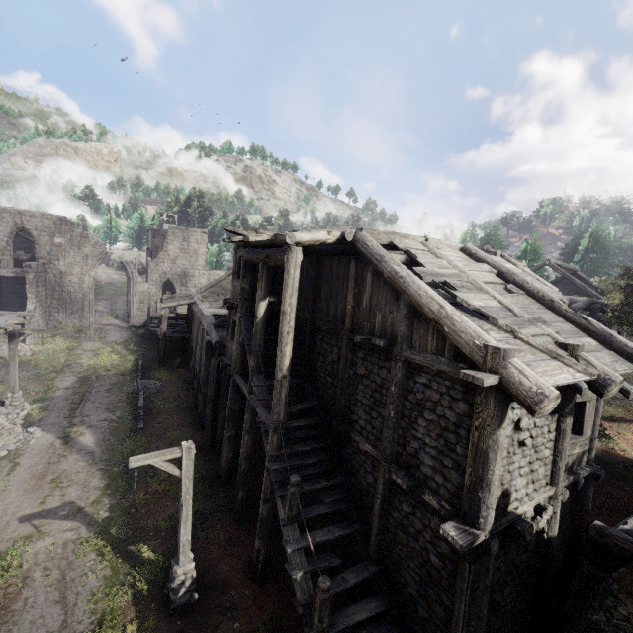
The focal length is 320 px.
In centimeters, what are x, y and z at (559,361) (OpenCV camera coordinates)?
(496, 92, 647)

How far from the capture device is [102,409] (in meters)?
18.3

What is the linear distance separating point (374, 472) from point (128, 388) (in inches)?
754

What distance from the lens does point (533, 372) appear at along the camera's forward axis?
5.42 metres

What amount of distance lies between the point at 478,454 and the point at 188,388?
2063cm

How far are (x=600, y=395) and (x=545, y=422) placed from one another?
45.3 inches

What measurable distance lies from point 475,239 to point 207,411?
65328 mm

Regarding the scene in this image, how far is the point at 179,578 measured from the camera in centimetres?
881

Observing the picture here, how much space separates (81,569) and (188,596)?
3.60m

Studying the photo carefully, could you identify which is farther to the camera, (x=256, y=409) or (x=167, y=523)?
(x=167, y=523)

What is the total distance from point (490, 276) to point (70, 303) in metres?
36.7

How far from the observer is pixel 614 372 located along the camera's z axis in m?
6.43

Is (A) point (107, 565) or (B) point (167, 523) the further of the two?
(B) point (167, 523)

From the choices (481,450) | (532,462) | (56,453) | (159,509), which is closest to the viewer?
(481,450)

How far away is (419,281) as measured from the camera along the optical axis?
7652mm

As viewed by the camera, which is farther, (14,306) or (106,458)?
(14,306)

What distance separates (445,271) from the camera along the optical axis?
911cm

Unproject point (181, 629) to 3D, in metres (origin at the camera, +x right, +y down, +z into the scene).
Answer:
(-3.62, 8.38, 8.48)

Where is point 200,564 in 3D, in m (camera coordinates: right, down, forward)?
(-3.78, 8.07, 10.30)

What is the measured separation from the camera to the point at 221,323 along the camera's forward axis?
58.5 ft

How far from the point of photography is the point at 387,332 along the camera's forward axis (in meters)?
8.47

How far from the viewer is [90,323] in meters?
32.4

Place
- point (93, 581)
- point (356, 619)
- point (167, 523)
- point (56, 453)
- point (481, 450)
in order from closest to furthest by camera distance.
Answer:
point (481, 450)
point (356, 619)
point (93, 581)
point (167, 523)
point (56, 453)
